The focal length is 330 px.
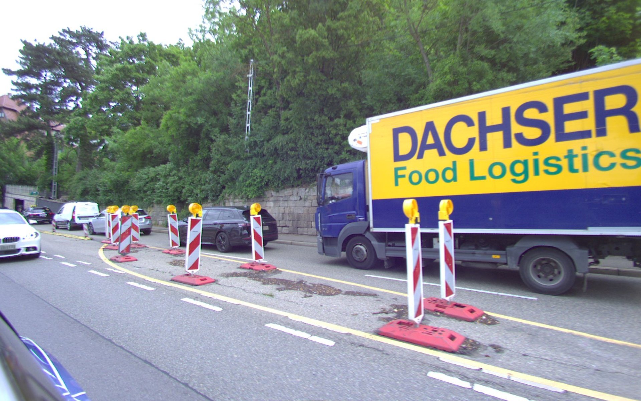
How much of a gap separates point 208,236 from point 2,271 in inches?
209

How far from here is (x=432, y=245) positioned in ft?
22.5

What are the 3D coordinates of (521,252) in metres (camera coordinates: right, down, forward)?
(3.51, 0.88, 5.67)

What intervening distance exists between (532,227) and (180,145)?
1954 centimetres

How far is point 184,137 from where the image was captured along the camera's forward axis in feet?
66.7

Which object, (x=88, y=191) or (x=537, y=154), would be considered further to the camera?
(x=88, y=191)

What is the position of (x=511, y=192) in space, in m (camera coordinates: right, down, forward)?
(3.35, -0.11, 5.69)

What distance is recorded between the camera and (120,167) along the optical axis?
25.5 metres

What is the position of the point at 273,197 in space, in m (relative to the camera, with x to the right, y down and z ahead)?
(-1.94, -0.07, 15.51)

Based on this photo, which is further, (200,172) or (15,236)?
(200,172)

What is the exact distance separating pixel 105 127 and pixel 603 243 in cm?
3252

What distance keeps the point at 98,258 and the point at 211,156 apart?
10570 millimetres

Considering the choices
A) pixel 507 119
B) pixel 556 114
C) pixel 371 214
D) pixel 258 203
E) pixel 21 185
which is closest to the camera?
pixel 556 114

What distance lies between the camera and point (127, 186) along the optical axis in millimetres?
24708

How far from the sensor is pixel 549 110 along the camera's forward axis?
5342 millimetres

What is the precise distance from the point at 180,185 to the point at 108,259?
37.3 ft

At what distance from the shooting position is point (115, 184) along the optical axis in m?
24.3

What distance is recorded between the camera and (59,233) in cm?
2000

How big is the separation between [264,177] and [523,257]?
12145mm

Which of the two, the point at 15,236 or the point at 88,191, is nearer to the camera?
the point at 15,236

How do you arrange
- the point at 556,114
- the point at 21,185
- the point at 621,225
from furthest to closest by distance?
the point at 21,185
the point at 556,114
the point at 621,225

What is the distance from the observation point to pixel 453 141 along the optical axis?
625 cm

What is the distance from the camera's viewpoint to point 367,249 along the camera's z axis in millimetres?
7558
